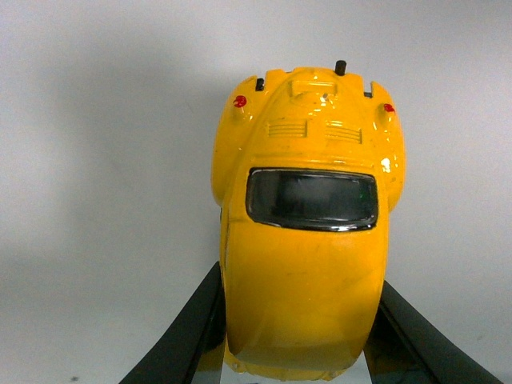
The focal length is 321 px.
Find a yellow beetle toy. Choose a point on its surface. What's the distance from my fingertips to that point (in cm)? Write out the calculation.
Where the fingertips would meet: at (283, 263), depth ~ 10.2 cm
Yellow beetle toy: at (308, 231), depth ~ 6.6 cm
Ahead = object depth - fingertip depth = 6.6 - 10.2 = -3.6 cm
Right of the fingertips ~ 0.2 cm
Down from the fingertips ~ -1.4 cm
Distance = sqrt(ahead**2 + right**2 + down**2) = sqrt((-3.6)**2 + 0.2**2 + (-1.4)**2) = 3.9 cm
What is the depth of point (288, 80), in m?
0.074
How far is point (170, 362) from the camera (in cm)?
6.1
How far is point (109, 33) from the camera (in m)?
0.136
